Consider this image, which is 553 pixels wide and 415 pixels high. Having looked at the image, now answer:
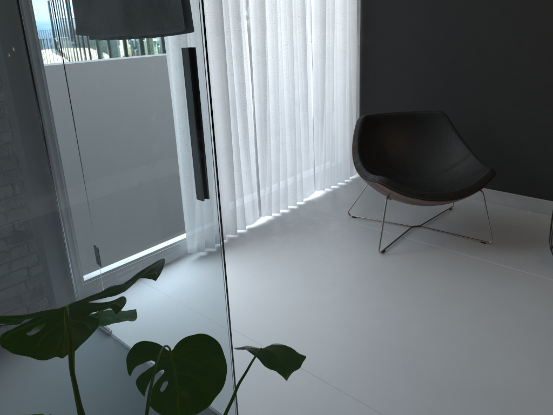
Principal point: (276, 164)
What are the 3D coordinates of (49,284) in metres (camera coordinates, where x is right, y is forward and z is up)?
(-0.50, 1.05, -0.26)

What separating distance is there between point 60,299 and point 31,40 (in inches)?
22.2

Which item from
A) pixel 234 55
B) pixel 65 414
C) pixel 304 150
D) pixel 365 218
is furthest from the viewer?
pixel 304 150

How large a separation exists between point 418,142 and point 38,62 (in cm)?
268

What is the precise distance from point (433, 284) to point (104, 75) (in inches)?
78.1

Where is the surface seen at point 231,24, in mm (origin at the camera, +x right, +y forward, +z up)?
(-264, 2795, 825)

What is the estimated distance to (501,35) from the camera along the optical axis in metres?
3.09

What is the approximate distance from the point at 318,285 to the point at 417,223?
0.99 meters

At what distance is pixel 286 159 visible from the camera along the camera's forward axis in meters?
3.33

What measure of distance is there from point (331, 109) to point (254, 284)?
5.31 feet

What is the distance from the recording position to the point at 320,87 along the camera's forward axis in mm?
3477

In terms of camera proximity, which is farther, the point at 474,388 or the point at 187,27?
the point at 474,388

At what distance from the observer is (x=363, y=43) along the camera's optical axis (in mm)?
3780

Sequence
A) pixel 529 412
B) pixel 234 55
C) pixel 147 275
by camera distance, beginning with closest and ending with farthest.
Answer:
pixel 147 275 < pixel 529 412 < pixel 234 55

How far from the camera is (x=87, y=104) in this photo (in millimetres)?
1045

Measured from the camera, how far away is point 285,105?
3.29 meters

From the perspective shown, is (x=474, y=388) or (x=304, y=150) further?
(x=304, y=150)

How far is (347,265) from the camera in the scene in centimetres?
266

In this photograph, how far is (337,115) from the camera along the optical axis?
3.77 meters

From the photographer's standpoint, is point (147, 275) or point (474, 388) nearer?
point (147, 275)

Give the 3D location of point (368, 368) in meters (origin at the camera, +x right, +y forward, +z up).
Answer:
(0.36, 1.88, -0.80)

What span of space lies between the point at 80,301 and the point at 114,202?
1.95 feet

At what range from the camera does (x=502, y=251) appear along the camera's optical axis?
8.94 feet
